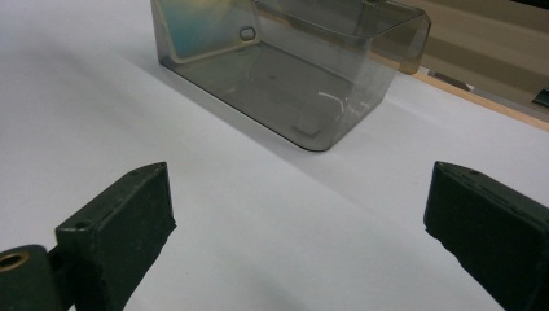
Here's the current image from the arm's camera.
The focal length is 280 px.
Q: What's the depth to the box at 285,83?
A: 21.8 centimetres
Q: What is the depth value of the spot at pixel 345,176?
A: 22.2 centimetres
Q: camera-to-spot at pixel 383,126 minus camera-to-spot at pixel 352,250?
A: 11.6 centimetres
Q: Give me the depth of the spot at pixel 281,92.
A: 22.4 centimetres
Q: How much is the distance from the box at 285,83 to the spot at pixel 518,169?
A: 24.1 centimetres
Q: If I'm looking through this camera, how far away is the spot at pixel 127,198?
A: 6.7 centimetres
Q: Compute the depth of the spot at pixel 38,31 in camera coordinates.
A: 33.1 centimetres
